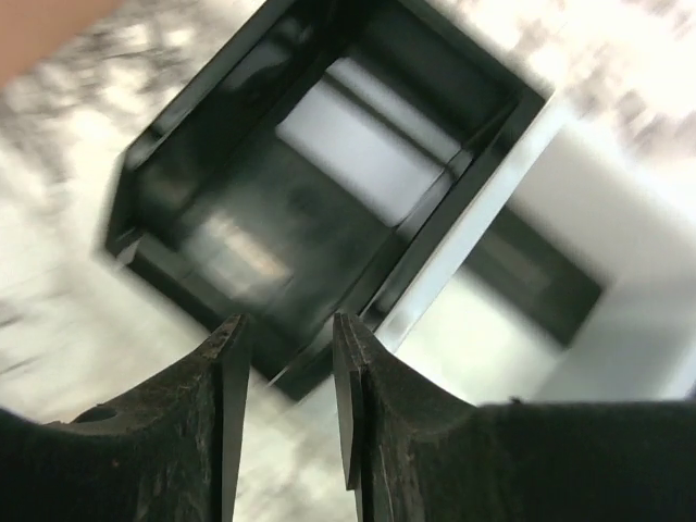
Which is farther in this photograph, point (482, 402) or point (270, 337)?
point (482, 402)

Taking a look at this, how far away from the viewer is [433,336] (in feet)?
0.87

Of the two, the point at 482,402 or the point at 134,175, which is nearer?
the point at 134,175

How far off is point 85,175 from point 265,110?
0.10 metres

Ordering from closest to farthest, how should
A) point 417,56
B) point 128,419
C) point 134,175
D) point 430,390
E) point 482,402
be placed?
point 128,419
point 430,390
point 134,175
point 417,56
point 482,402

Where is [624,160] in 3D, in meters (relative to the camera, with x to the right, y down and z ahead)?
(0.119, -0.043, 0.211)

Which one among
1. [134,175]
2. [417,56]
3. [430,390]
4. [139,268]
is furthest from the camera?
[417,56]

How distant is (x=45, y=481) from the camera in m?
0.04

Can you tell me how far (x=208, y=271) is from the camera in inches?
9.78

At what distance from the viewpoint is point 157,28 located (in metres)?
0.26

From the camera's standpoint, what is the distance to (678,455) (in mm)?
33

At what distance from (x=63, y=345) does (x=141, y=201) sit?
0.325ft

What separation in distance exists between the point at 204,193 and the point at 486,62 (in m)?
0.15

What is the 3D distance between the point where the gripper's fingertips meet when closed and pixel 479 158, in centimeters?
10.8

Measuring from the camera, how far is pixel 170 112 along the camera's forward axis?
181mm

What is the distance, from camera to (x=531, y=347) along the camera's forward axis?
272 millimetres

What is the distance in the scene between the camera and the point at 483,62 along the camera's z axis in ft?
0.69

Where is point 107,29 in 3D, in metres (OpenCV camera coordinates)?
(-0.138, -0.133, 0.260)

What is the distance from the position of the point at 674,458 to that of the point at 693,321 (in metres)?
0.23

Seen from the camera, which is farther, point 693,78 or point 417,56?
point 693,78

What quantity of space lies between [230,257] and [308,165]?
0.07 meters

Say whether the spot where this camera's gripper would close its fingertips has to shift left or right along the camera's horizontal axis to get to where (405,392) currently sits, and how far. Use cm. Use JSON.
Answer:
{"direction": "right", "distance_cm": 2.8}

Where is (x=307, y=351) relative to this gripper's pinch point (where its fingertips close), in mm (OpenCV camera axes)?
(-1, 22, 64)

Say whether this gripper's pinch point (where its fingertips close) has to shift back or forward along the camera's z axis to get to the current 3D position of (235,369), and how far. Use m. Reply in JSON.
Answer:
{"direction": "back", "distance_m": 0.033}

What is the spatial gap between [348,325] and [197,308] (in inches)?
4.26

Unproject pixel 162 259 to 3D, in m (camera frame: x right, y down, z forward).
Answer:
(-0.084, -0.001, 0.207)

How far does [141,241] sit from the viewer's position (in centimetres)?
20.6
